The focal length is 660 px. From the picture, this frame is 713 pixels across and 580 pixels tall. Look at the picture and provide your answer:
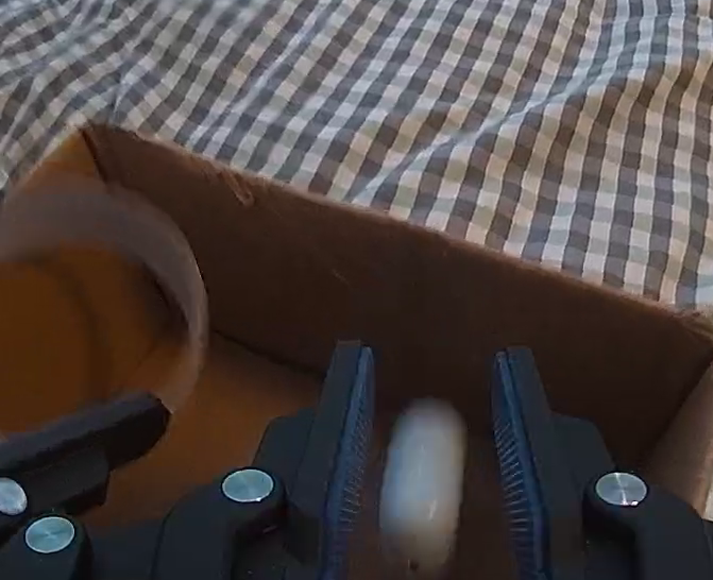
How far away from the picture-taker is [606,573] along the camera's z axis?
66mm

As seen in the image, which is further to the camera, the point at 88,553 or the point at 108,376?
the point at 108,376

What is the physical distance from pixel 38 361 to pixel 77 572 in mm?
182

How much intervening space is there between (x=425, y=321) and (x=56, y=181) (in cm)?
13.2

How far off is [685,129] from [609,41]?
77mm

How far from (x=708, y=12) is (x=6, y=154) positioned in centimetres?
42.8

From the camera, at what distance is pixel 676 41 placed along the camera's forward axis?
32.2 centimetres

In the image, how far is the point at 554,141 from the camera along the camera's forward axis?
306 millimetres

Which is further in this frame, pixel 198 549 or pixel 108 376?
pixel 108 376

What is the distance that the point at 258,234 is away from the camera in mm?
201

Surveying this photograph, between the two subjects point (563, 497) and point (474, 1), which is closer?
point (563, 497)

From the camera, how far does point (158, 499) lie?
9.49 inches

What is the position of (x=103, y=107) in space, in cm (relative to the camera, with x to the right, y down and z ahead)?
(-14.7, -9.9, 34.6)

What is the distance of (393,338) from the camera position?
0.684 ft

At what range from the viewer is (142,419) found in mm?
138

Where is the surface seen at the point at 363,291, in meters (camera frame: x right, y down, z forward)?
(0.002, 0.001, 0.196)

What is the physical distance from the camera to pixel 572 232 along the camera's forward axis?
28.2cm

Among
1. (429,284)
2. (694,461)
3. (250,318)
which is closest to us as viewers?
(694,461)

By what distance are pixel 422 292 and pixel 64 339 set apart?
0.467 ft

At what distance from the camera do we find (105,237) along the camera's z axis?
229 millimetres

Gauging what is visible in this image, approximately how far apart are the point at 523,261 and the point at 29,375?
0.181m

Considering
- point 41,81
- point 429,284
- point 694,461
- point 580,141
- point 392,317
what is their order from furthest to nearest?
point 41,81 > point 580,141 > point 392,317 > point 429,284 > point 694,461

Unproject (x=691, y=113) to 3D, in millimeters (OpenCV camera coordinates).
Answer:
(179, -92, 310)
